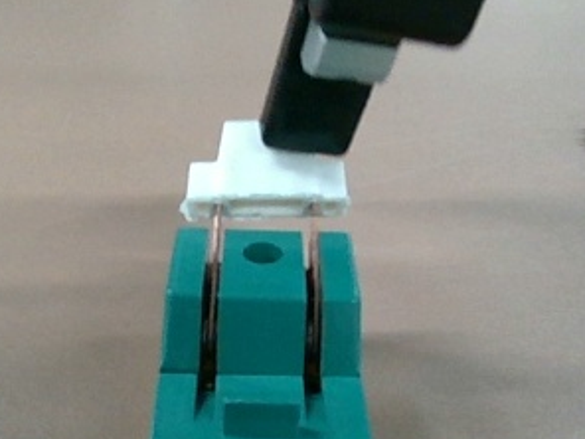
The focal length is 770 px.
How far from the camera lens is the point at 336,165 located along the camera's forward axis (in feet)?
0.63

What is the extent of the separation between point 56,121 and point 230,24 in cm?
16.8

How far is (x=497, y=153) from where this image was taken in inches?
13.12

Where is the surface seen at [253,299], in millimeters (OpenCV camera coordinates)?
(-8, 16, 154)

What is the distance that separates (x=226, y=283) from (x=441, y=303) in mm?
100

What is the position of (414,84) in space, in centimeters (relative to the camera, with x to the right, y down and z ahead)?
(6.1, -6.8, 40.3)

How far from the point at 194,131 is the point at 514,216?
0.14 meters

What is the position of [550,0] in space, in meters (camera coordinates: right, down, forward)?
(0.175, -0.148, 0.550)

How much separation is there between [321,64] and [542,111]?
0.803 ft

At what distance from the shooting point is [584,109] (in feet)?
1.26

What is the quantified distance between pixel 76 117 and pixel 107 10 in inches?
6.86

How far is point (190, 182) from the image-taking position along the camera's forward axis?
18.8 centimetres

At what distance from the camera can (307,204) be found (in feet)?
0.60

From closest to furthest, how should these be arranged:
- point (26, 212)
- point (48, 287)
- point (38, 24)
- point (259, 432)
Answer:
point (259, 432) < point (48, 287) < point (26, 212) < point (38, 24)

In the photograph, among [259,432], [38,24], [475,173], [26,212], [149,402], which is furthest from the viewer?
[38,24]

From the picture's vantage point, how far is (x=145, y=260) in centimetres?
24.9

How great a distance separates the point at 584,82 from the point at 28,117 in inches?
11.05

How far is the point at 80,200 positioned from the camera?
11.07 inches

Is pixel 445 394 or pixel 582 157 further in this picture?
pixel 582 157

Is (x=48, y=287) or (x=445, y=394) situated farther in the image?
(x=48, y=287)

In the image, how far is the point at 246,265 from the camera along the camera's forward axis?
0.16m

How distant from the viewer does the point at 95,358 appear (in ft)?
0.67
